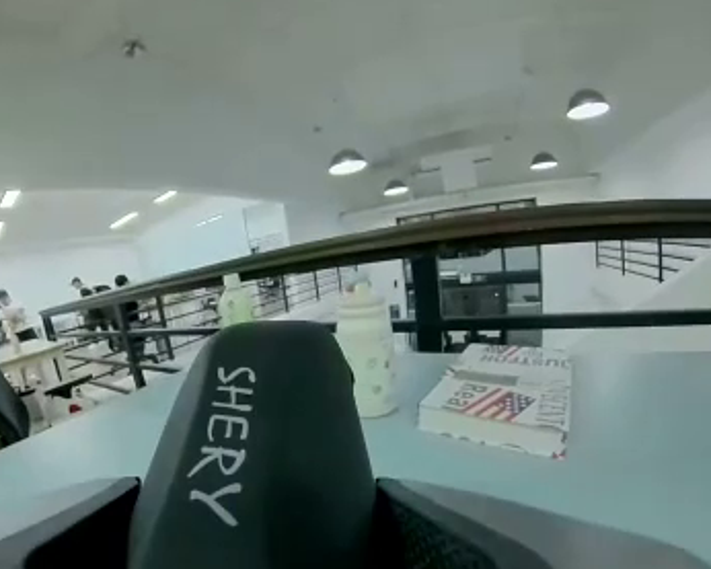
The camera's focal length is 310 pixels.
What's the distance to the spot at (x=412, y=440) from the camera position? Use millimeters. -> Roughly 344 millimeters.
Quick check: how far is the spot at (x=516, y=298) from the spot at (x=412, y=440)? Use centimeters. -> About 879.6 centimeters.
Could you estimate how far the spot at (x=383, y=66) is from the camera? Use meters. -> About 3.829 meters.
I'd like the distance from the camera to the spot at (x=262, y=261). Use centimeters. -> I'd say 85.0 centimeters.
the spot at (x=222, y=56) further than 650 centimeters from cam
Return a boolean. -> False
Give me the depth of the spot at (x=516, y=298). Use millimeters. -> Looks like 8126 millimeters.
